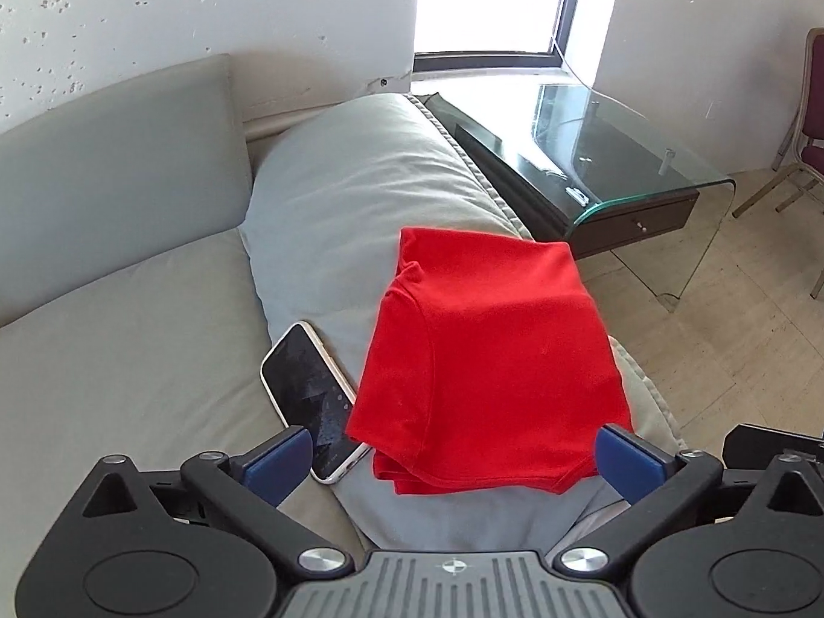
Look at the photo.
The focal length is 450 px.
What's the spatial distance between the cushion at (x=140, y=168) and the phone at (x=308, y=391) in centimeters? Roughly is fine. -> 44 cm
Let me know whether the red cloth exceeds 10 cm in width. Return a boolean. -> True
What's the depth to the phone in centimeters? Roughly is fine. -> 38 cm
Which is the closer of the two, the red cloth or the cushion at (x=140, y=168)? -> The red cloth
